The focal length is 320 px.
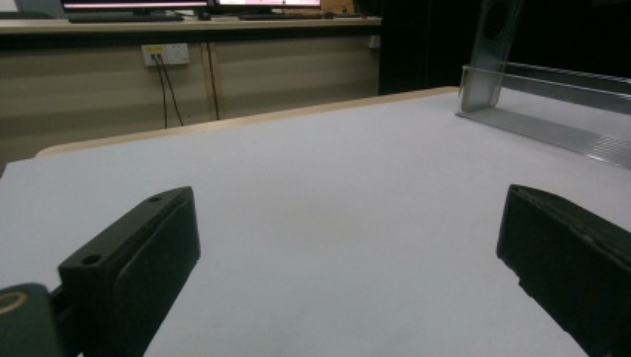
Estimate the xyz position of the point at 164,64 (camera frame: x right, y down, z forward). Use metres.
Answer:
(-0.598, -0.452, 1.278)

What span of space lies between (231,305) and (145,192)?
0.157 metres

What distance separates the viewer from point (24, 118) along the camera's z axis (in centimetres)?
113.4

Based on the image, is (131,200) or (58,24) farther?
(58,24)

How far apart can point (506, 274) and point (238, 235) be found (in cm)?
18.3

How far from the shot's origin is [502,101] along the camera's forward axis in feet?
1.804

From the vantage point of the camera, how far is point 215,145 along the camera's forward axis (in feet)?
1.243

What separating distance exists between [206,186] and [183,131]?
214 millimetres

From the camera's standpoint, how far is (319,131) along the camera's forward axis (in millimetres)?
424

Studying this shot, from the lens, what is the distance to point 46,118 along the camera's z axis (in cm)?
116.6

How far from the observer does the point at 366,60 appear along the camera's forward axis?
6.016 feet

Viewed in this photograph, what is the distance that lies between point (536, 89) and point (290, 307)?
1.296 feet

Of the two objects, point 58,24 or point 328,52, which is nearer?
point 58,24

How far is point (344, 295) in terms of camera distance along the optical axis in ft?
0.621

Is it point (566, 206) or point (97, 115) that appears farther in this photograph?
point (97, 115)

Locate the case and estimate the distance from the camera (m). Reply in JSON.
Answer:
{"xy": [494, 45], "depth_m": 0.453}

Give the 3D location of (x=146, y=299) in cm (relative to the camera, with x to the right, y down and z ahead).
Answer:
(-3.5, 2.5, 6.6)

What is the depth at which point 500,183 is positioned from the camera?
309mm
